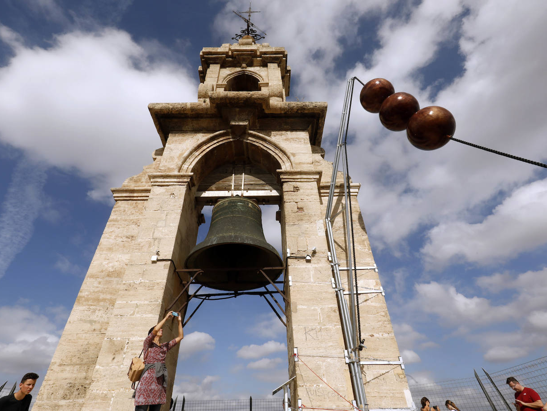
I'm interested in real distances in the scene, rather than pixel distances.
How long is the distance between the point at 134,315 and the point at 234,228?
2.13 m

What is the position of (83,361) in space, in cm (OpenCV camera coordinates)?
(-306, 251, 528)

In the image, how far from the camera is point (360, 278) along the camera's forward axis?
587cm

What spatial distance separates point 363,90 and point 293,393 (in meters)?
4.33

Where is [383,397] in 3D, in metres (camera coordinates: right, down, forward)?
(1.54, 2.70, 4.65)

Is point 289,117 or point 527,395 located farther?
point 289,117

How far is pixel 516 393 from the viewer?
4.91 metres

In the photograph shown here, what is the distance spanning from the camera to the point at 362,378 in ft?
15.9

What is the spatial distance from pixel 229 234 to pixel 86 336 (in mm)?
2928

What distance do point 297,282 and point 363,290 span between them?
121 centimetres

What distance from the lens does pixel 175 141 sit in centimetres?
774

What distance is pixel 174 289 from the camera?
5.98 meters

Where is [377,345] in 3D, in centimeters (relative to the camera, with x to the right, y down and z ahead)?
(161, 217, 513)

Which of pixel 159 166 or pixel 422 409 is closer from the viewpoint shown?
pixel 422 409

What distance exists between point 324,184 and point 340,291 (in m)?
2.77

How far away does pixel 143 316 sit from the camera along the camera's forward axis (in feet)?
16.6

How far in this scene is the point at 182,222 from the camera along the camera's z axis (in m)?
6.59

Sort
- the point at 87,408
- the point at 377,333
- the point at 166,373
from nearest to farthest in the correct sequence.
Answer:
1. the point at 166,373
2. the point at 87,408
3. the point at 377,333

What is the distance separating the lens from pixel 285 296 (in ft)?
18.8

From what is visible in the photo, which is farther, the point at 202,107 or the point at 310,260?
the point at 202,107

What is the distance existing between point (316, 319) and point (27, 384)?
3.62 meters

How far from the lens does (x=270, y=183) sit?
7898 mm

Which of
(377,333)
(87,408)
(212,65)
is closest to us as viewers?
(87,408)
